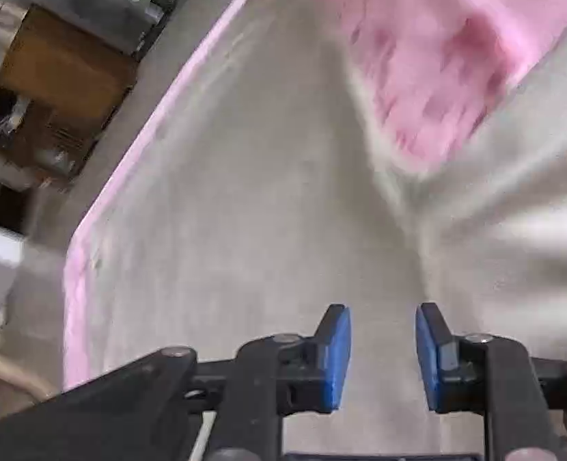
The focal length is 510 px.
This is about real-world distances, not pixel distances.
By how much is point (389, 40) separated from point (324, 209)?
0.12m

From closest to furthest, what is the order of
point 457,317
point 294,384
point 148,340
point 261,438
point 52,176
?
point 261,438, point 294,384, point 457,317, point 148,340, point 52,176

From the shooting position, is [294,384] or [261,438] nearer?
[261,438]

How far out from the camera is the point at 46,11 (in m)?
2.02

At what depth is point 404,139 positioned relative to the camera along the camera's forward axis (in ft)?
0.90

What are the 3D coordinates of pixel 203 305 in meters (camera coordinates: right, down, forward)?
(-0.063, 0.058, 0.392)

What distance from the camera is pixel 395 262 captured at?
0.836 feet

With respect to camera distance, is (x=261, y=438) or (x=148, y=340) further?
(x=148, y=340)

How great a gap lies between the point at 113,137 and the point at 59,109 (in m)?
0.33

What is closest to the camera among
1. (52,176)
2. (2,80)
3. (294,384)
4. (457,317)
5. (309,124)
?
(294,384)

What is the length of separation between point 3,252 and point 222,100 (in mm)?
3504

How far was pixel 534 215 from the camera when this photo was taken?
20.0cm

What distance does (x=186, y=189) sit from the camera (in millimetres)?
481

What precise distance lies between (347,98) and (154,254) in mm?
264

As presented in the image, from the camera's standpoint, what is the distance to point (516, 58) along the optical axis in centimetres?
22.9

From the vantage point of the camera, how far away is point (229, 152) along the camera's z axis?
1.418 feet

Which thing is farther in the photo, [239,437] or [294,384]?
[294,384]

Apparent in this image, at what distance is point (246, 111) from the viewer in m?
0.43

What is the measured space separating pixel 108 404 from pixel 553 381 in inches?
3.12

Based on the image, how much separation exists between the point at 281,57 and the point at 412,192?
0.702ft

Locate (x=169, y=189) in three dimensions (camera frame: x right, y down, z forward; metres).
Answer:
(-0.117, -0.041, 0.513)

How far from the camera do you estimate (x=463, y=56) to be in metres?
0.26

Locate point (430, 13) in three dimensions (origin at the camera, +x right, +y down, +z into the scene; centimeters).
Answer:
(8.9, -13.7, 29.1)
